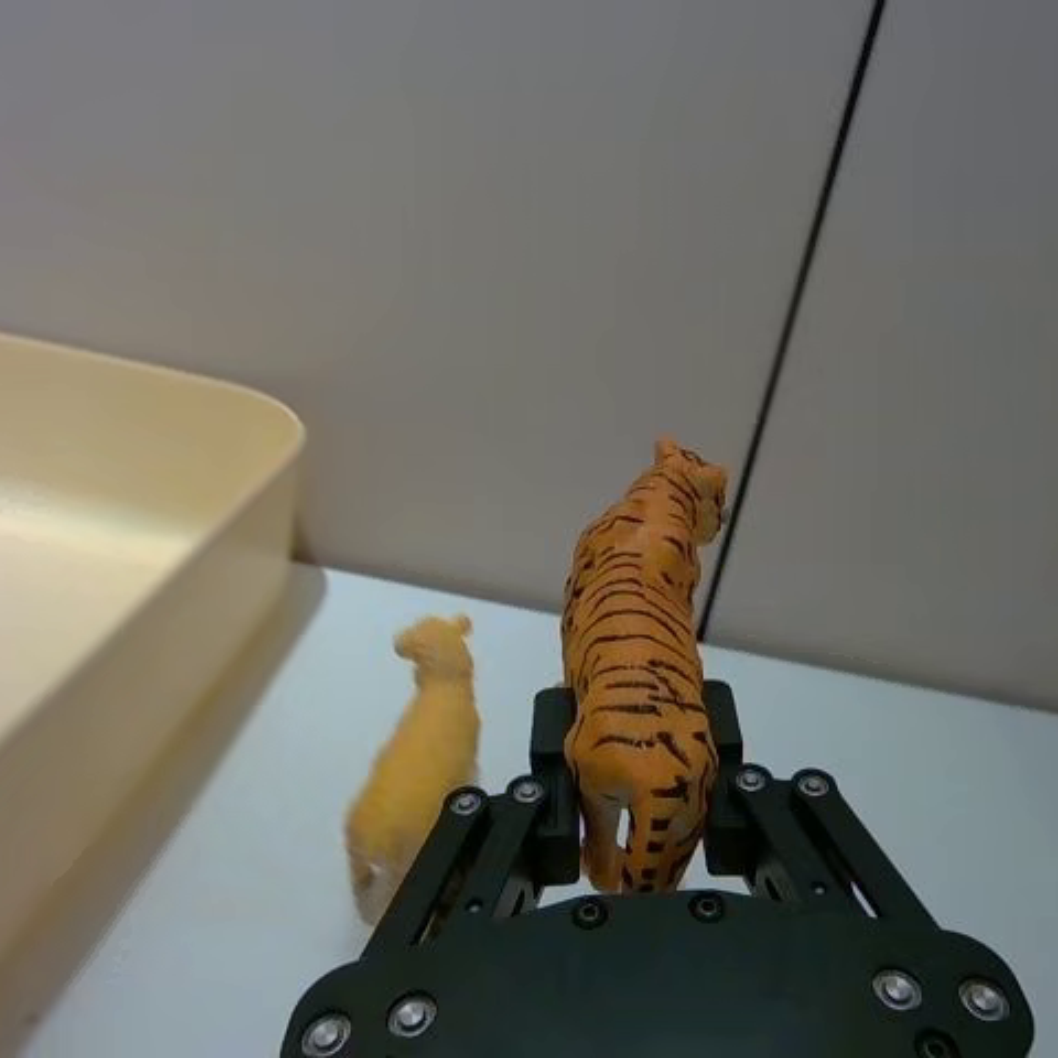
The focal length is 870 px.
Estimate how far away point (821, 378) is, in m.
0.35
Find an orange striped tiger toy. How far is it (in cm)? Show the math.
Position in the image: (649, 620)
Opposite edges: (564, 663), (703, 667)
Size in pixels = √((703 - 564)² + (667 - 663)²) = 139 px
Actual size ≈ 2.7 cm
Distance from the camera = focal length · actual size / size in pixels = 870 · 2.7 / 139 = 16.9 cm
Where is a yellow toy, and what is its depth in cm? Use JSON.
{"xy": [419, 761], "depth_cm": 24.4}
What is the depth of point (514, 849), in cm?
14.0
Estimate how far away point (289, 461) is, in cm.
32.3
